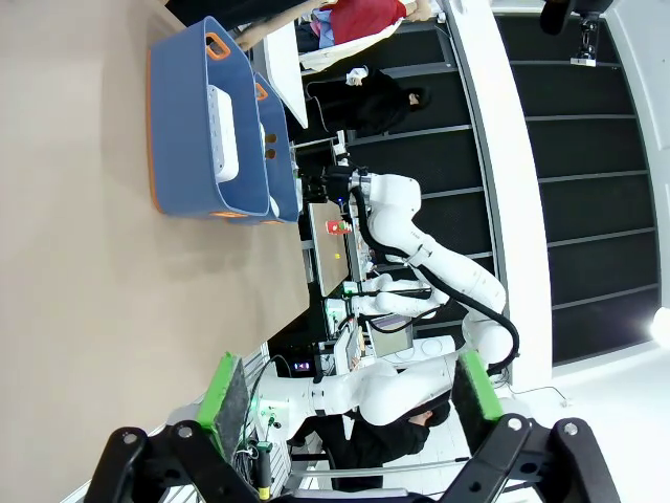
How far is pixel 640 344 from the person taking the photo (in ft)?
12.50

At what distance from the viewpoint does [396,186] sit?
0.87 meters

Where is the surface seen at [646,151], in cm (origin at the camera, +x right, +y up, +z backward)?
(423.1, 143.4, -375.1)

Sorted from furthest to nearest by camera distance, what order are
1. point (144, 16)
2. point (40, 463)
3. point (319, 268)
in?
1. point (319, 268)
2. point (144, 16)
3. point (40, 463)

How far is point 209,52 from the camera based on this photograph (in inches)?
20.43

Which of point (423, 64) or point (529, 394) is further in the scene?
point (423, 64)

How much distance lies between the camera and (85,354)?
28.6 cm

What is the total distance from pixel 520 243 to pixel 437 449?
2.46 m

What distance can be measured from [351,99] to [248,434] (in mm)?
2739

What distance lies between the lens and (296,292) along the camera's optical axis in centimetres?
104.3

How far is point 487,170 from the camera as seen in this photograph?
13.909 ft

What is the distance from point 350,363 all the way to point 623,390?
327.6cm

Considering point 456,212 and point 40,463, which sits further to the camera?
point 456,212

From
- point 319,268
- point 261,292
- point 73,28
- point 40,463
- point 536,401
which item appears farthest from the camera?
point 536,401

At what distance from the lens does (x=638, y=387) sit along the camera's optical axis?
3.08 m

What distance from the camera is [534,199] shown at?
4.02 meters

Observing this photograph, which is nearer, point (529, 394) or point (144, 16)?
point (144, 16)

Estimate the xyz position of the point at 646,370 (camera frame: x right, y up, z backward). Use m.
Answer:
(3.748, -1.359, -3.302)

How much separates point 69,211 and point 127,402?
197 mm

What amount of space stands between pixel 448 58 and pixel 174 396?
504.7 centimetres

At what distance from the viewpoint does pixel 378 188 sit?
0.88 m

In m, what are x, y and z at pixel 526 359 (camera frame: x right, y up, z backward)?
(2.291, -1.228, -4.038)

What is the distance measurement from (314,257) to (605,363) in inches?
166.16
